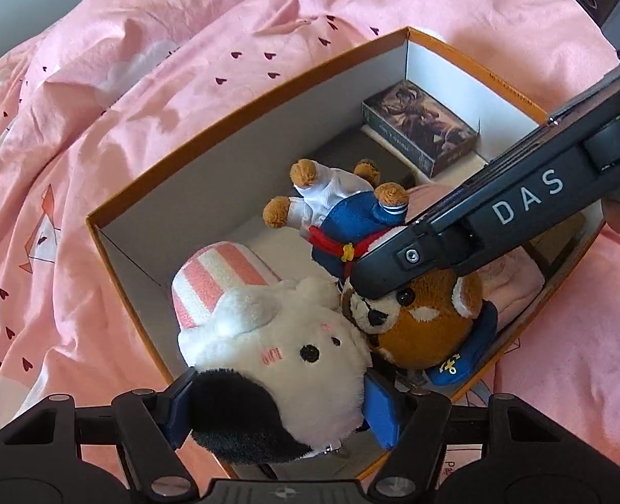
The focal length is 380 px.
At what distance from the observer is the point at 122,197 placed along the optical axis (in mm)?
206

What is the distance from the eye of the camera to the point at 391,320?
146 millimetres

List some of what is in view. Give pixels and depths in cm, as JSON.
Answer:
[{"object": "orange box", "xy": [232, 121], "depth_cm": 22.5}, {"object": "picture card box", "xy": [422, 128], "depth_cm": 27.3}, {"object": "brown plush", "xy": [416, 321], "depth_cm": 14.3}, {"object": "white plush", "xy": [283, 347], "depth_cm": 12.3}, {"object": "pink duvet", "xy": [78, 146], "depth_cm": 37.6}]

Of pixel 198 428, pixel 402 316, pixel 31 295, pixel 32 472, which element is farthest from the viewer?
pixel 31 295

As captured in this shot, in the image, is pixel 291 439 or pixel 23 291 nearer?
pixel 291 439

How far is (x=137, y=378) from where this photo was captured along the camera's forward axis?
0.851 ft

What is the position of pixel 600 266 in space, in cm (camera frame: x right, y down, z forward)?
(23.2, 0.5, 24.1)

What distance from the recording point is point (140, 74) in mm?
431

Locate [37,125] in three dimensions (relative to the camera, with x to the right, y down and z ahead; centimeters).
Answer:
(-34.5, -17.4, 38.5)

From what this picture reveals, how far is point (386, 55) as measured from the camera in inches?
10.42

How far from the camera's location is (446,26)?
0.290 meters

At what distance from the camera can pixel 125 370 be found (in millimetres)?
261

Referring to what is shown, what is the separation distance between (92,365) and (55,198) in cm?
22.0

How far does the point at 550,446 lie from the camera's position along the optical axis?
6.2 centimetres

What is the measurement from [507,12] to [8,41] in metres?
1.787

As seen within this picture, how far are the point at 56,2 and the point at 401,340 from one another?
177.3cm

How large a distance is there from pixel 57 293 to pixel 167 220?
0.141 m

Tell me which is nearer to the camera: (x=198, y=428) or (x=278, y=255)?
(x=198, y=428)
